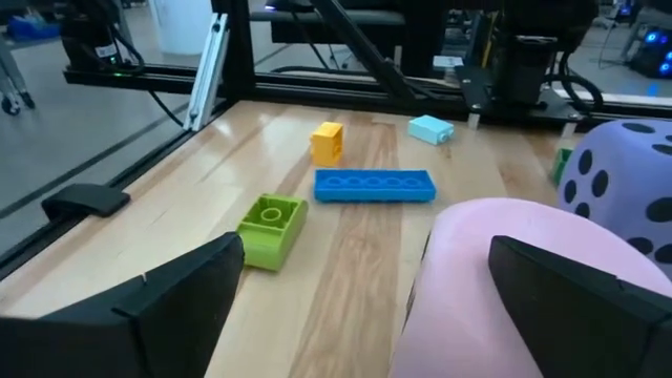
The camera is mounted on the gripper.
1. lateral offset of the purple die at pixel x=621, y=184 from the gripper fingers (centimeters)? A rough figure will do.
right: 15 cm
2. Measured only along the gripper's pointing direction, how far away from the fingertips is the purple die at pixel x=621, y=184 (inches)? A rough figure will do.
~4 in
